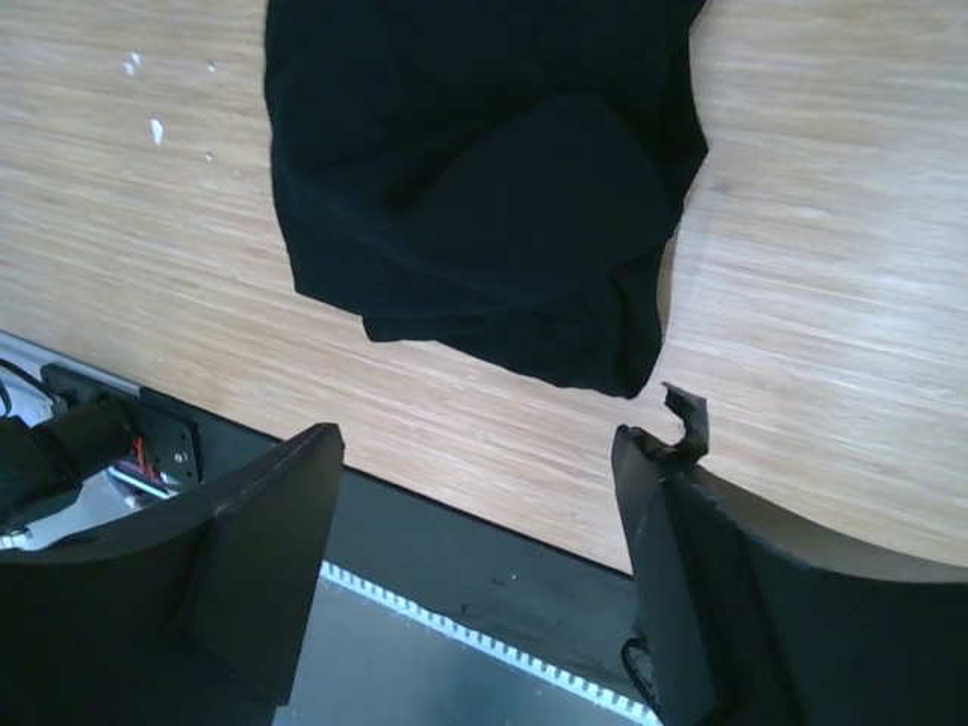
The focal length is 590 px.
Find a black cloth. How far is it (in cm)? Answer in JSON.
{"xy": [486, 159], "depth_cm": 24.5}
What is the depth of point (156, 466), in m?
0.55
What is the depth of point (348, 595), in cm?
51.1
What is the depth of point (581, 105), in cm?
24.1
